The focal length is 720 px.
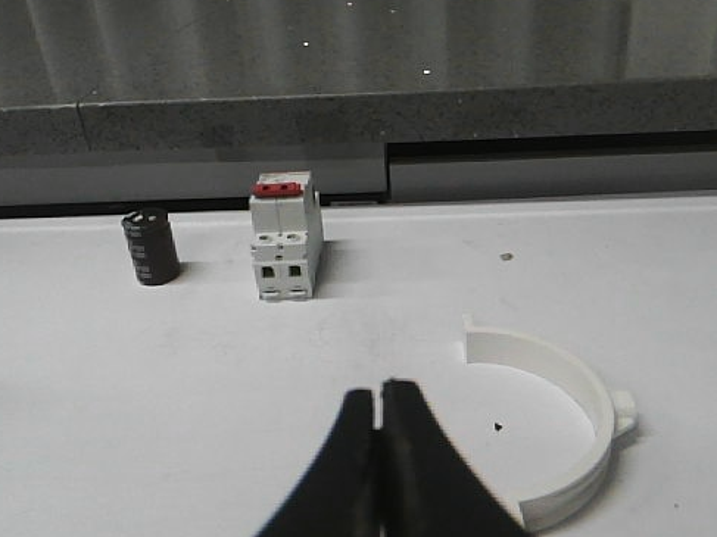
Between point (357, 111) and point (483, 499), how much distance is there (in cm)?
46.7

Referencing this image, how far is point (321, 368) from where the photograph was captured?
16.22 inches

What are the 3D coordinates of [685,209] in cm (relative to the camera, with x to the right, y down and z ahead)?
(24.4, -4.4, 53.8)

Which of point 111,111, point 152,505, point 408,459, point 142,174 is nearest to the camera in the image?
point 408,459

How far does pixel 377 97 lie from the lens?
0.52 m

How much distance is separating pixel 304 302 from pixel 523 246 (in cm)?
16.2

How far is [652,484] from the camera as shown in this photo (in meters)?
0.32

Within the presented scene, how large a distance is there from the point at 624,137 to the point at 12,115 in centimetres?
46.4

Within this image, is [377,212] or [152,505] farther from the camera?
[377,212]

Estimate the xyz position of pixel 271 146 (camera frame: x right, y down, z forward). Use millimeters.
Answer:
(-67, -94, 557)

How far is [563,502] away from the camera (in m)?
0.30

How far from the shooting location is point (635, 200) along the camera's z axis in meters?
0.56

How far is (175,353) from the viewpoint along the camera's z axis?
435 mm

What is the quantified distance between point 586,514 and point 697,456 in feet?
0.21

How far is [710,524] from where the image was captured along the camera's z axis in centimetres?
30.4

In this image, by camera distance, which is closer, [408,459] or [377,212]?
[408,459]

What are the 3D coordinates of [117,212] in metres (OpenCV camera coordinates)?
(-0.201, -0.047, 0.611)

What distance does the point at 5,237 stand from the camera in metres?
0.59

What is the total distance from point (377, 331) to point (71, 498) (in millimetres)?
185

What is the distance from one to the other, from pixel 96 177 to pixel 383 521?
1.829 ft

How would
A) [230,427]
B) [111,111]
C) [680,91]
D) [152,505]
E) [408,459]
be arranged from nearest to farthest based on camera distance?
[408,459]
[152,505]
[230,427]
[680,91]
[111,111]

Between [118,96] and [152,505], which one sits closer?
[152,505]

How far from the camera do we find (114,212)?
2.008 feet
